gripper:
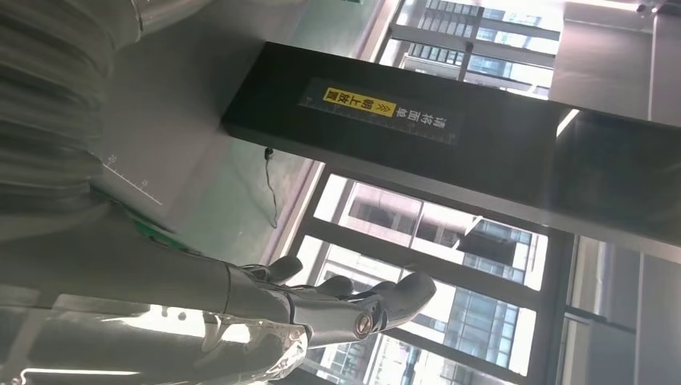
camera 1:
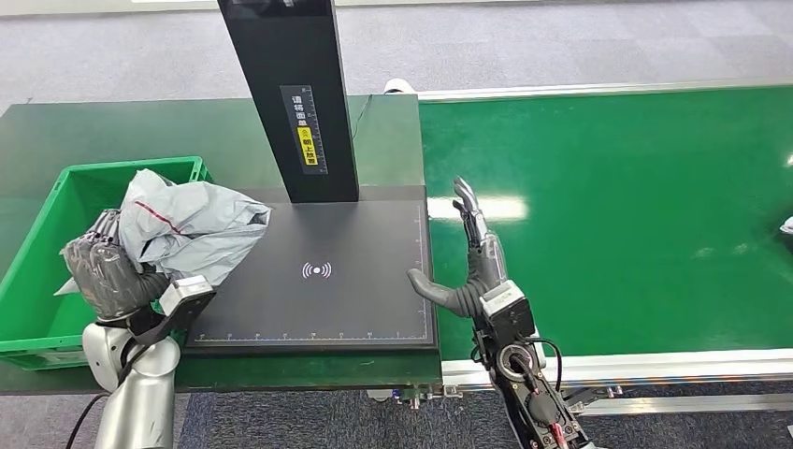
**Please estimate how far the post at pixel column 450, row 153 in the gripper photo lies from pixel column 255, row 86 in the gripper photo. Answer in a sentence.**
I'd say 271 mm.

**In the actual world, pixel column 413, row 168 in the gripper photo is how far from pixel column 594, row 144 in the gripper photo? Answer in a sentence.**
My estimate is 206 mm.

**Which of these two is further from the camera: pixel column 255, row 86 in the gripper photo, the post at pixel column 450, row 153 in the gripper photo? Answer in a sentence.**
It would be pixel column 255, row 86 in the gripper photo.

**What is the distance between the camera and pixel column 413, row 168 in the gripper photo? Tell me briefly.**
398 mm or so.

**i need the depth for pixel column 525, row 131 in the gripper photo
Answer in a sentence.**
That's 402 mm.

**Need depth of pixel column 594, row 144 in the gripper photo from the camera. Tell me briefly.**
Estimated at 387 mm.

